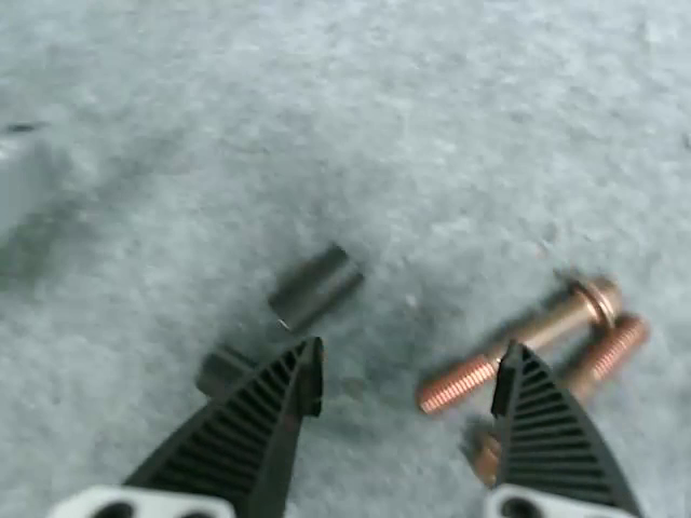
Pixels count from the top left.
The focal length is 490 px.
[request] Tell me the distance from the viewpoint to the spot at (x=389, y=190). Answer in centimetres.
[reply] I'd estimate 20.0 cm.
[request] Does the spot at (x=662, y=270) appear deeper in the image than the spot at (x=121, y=165)? True or false?
[reply] False.
[request] Along the viewing direction, how far away is the spot at (x=387, y=120)? Answer in centimetres.
[reply] Roughly 21.5 cm.
